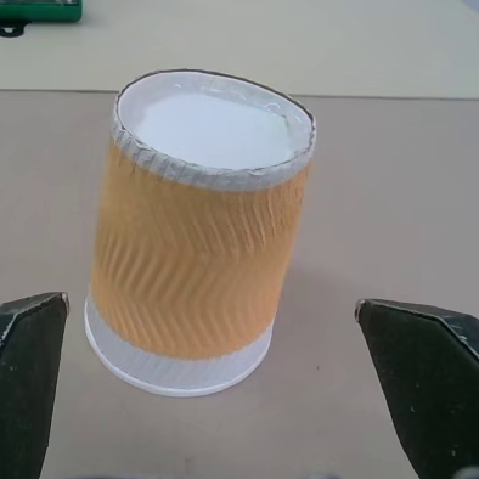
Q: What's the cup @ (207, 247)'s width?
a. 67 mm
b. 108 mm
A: a
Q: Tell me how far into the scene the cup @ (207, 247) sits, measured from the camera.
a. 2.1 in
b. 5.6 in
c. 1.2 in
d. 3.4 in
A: b
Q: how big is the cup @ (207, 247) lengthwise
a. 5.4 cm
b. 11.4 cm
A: b
